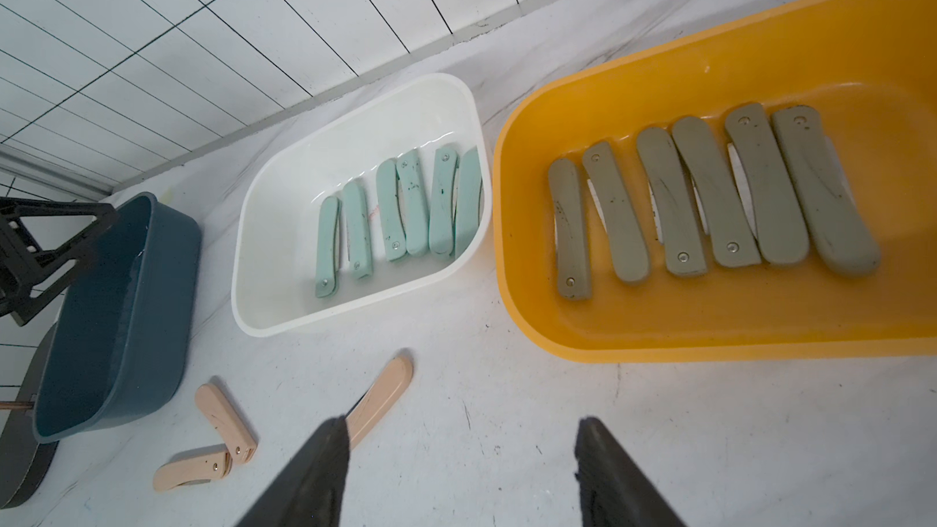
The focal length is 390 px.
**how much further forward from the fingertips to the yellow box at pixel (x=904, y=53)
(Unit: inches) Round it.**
6 inches

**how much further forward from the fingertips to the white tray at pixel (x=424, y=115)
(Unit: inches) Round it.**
11 inches

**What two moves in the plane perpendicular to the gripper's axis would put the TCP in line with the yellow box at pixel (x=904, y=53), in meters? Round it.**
0.23 meters right and 0.07 meters up

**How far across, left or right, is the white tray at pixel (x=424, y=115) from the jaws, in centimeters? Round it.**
4 centimeters left

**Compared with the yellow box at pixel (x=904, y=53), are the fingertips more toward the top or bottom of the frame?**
bottom

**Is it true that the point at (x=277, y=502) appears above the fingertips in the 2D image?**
no

